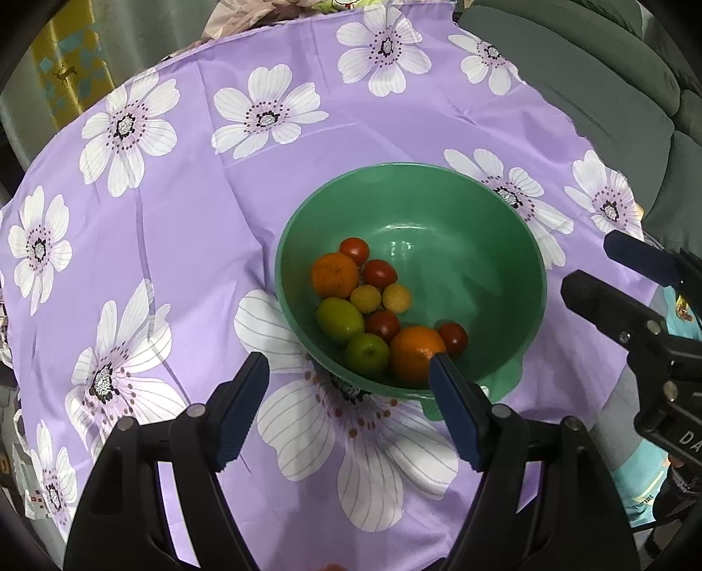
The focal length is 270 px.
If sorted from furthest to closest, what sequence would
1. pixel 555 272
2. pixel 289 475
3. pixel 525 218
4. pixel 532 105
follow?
pixel 532 105
pixel 525 218
pixel 555 272
pixel 289 475

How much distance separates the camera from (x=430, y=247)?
0.889ft

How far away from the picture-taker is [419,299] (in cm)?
24.7

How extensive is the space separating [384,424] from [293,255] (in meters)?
0.151

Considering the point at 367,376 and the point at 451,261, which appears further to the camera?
the point at 451,261

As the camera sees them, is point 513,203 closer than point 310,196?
No

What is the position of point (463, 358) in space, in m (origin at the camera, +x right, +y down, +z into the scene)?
(0.096, 0.062, 0.211)

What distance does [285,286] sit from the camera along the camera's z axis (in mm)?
184

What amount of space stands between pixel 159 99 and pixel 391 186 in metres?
0.485

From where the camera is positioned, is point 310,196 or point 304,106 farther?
point 304,106

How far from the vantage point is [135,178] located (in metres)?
0.356

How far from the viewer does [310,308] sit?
0.217 metres

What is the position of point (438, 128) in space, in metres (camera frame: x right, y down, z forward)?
(0.169, -0.309, 0.441)

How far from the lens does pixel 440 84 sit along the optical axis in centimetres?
47.5

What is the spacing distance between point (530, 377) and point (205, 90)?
0.666 meters

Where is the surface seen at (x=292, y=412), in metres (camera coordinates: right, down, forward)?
(-0.048, 0.102, 0.198)

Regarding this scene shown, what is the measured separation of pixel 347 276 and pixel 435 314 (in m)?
0.088

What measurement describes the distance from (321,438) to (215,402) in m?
0.135

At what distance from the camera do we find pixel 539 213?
32.4 centimetres

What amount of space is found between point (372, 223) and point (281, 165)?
19.0cm

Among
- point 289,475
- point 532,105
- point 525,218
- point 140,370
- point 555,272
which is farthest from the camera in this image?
point 532,105

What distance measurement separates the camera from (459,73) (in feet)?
1.478

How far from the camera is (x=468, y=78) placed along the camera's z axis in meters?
0.452
